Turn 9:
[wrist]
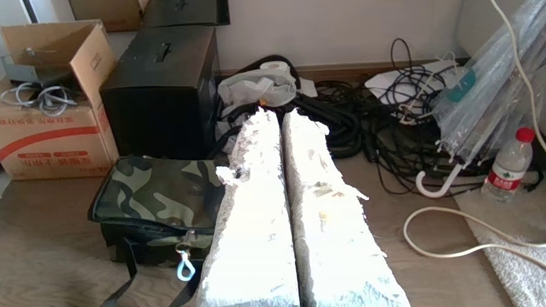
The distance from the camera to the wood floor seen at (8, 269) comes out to 0.85m.
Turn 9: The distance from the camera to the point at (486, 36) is 1.18m.
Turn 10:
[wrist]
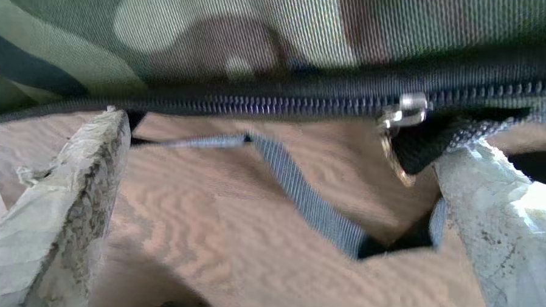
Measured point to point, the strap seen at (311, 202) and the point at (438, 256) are 0.10m apart.
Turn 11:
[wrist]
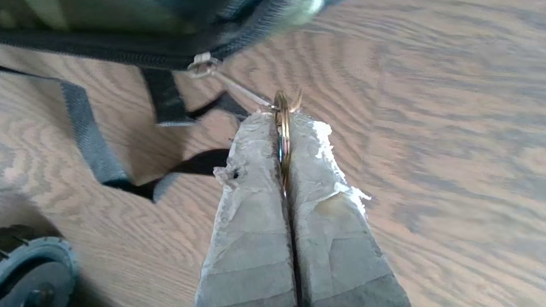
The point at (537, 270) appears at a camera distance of 0.28m.
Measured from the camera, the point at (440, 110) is 0.26m away.
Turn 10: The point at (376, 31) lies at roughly 0.09m from the camera.
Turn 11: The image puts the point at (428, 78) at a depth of 0.26m.
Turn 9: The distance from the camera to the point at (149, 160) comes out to 0.87m.
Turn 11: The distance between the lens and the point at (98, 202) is 0.42m.
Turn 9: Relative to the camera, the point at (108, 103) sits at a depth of 0.98m.
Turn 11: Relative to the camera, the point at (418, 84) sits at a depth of 0.26m.
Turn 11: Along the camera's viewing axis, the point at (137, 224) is 0.41m out.
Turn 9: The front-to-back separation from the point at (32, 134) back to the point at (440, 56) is 0.44m.
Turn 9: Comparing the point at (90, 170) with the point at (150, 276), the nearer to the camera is the point at (150, 276).
